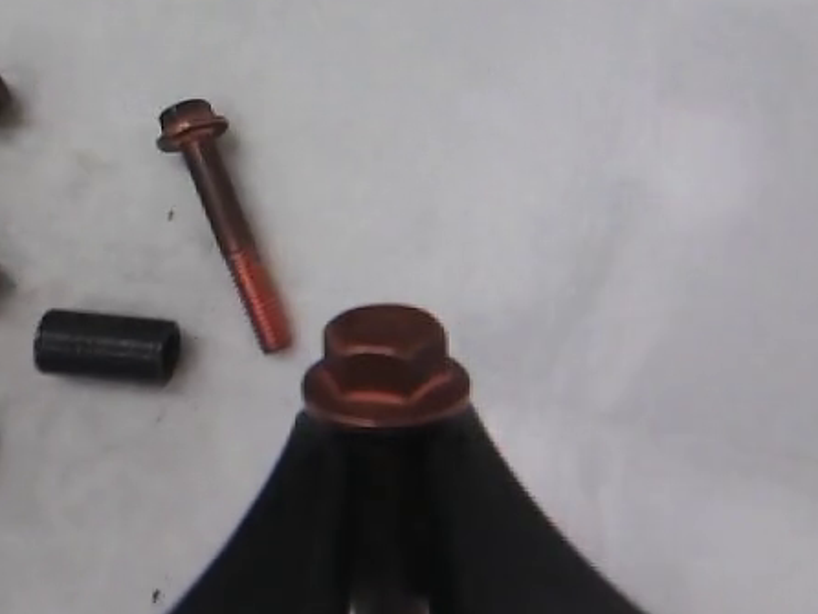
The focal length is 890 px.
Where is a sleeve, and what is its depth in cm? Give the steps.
Location: (107, 347)
Edges: (33, 339), (179, 354)
Span in pixels = √((179 - 33)² + (354 - 339)²) = 147 px
True span ≈ 3.6 cm
Depth = focal length · true span / span in pixels = 890 · 3.6 / 147 = 21.8 cm
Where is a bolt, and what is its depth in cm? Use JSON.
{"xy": [386, 361], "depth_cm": 9.9}
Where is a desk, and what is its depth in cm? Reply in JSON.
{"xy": [663, 164], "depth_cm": 24.6}
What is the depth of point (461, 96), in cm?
25.2
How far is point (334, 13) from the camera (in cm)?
25.9
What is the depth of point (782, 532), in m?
0.225
